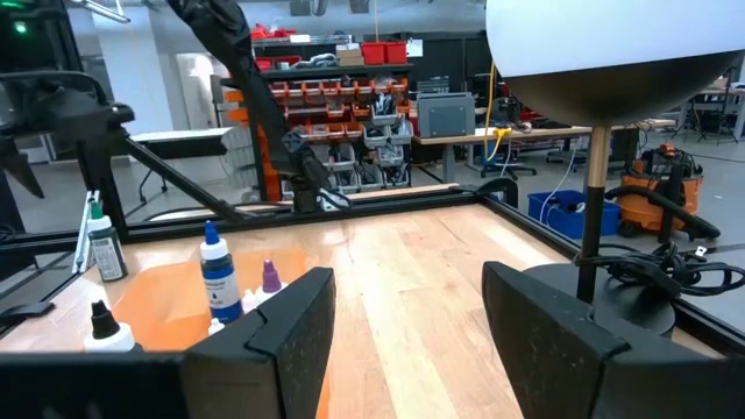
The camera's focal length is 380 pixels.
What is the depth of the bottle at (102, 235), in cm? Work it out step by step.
Actual size ≈ 12.0 cm
Edges: (94, 202), (114, 279)
Size in the image = √((114 − 94)² + (279 − 202)²) = 80 px
Distance from the camera = focal length × actual size ÷ size in the image = 380 × 12.0 ÷ 80 = 57.0 cm
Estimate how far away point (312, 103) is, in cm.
223.8
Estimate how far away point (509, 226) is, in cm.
66.8
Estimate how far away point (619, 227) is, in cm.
261.3
